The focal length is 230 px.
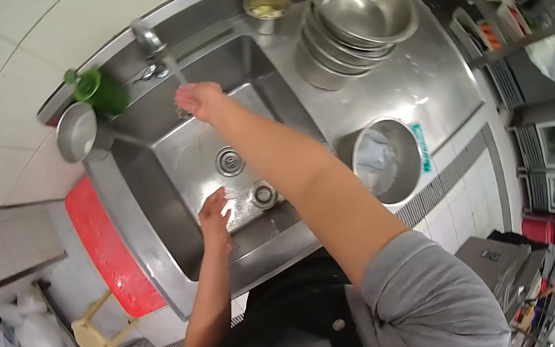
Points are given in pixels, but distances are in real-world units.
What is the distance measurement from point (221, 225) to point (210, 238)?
3.6 cm

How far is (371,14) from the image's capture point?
1.253 feet

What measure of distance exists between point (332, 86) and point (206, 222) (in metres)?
0.472

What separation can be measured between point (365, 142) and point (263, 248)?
37.1cm

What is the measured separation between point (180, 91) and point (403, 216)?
5.499ft

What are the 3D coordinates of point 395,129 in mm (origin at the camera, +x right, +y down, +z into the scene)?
(346, -131, 617)

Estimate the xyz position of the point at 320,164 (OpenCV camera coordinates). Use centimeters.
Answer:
(5.4, -1.2, 29.2)

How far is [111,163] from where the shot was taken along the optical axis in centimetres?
52.8

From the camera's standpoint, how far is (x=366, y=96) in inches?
23.97

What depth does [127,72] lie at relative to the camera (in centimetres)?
50.7

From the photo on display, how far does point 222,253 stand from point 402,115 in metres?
0.621

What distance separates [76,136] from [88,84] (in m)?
0.215

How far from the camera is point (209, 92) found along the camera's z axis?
1.348ft

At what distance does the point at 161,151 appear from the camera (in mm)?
875

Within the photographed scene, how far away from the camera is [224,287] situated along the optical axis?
420mm

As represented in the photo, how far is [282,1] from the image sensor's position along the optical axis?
506mm

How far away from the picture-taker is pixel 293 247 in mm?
586

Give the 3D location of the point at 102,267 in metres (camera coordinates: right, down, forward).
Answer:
(-0.789, 0.421, 0.775)
